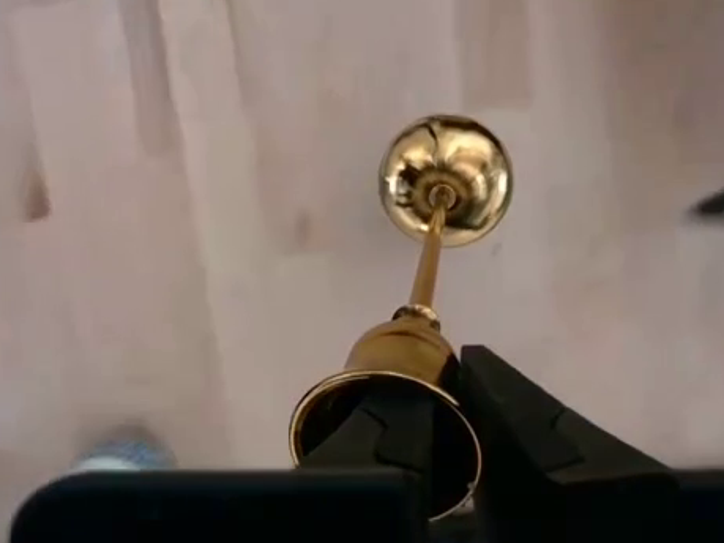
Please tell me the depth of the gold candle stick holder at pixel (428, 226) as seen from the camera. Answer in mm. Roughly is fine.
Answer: 156
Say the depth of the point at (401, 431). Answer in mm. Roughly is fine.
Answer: 66
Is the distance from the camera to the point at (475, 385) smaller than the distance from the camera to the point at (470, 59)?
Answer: Yes
